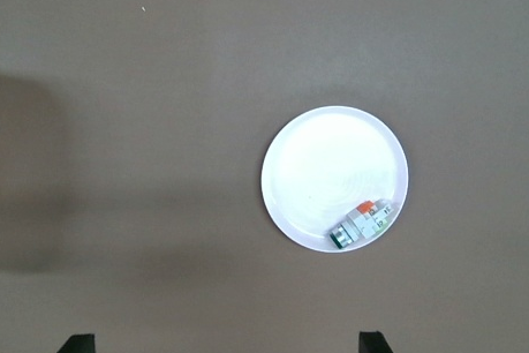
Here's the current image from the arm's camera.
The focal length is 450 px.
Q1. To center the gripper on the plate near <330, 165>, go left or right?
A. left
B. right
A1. B

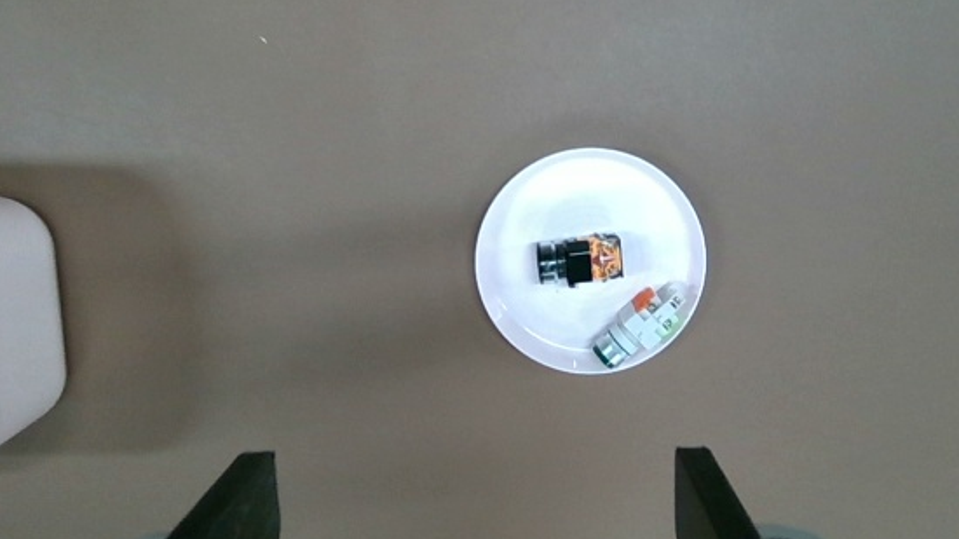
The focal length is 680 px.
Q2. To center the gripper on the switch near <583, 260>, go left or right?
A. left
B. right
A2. B

